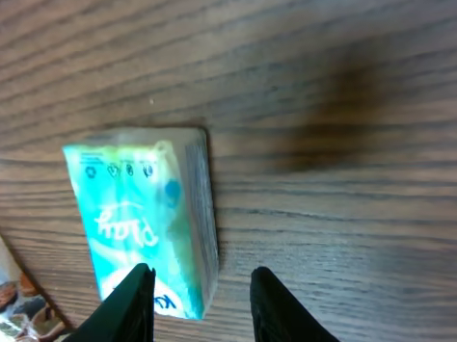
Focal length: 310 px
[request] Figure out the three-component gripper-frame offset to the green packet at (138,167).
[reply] 2.5 cm left, 2.7 cm up, 2.5 cm forward.
